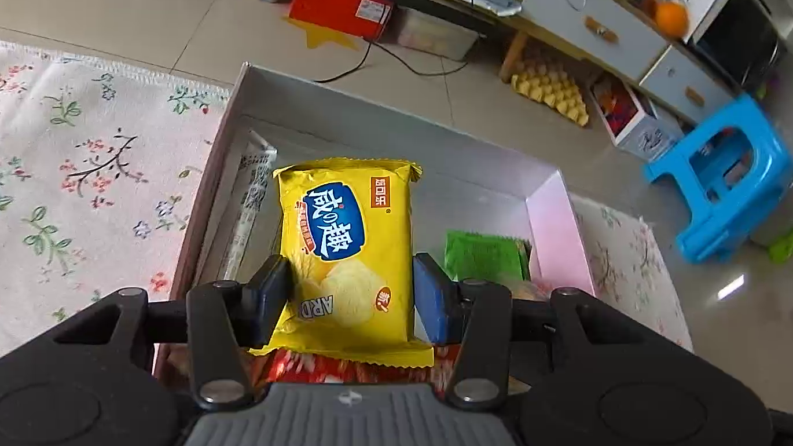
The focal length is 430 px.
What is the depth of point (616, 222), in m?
0.371
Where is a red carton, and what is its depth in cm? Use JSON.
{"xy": [341, 6], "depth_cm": 92.4}
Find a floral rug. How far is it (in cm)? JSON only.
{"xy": [17, 176], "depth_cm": 19.2}
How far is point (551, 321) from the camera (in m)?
0.083
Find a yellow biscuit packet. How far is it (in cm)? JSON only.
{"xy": [347, 252], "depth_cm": 14.1}
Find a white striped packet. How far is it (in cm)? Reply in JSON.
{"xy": [251, 211], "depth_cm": 20.1}
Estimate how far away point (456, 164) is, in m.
0.306
